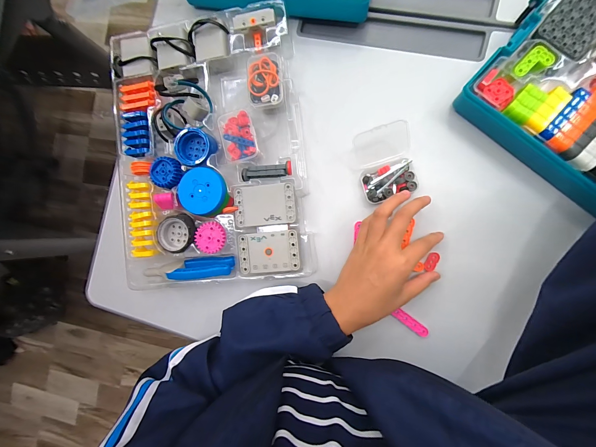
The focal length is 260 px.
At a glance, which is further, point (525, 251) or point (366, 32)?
point (366, 32)

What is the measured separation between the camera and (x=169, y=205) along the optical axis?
356mm

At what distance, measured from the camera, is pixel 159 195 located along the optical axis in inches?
13.59

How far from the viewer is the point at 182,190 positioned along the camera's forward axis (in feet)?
1.11

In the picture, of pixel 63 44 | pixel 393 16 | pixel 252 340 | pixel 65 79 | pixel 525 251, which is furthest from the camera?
pixel 65 79

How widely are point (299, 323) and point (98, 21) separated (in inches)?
58.51

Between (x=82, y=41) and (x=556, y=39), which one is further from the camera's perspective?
(x=82, y=41)

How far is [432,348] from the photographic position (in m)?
0.33

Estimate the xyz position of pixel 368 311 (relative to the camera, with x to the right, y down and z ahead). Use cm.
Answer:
(7.5, 9.4, 27.8)

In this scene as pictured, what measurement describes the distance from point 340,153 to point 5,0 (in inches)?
33.10

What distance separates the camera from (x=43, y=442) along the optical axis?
107.2cm

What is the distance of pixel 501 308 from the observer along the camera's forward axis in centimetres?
31.7

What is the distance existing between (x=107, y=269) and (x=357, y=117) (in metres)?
0.44

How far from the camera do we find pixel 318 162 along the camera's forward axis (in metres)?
0.35

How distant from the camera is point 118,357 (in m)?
1.09

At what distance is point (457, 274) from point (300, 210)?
21.4 centimetres

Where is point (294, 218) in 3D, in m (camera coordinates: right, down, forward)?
(-0.004, -0.006, 0.322)

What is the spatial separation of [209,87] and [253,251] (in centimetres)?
23.4

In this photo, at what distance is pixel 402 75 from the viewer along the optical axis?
338 millimetres

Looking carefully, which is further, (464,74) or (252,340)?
(464,74)

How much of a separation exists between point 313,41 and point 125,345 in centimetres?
129.2

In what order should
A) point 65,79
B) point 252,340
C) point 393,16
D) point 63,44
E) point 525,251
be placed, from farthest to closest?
point 65,79 → point 63,44 → point 393,16 → point 525,251 → point 252,340

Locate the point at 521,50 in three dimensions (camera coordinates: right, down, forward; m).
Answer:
(0.240, -0.186, 0.281)
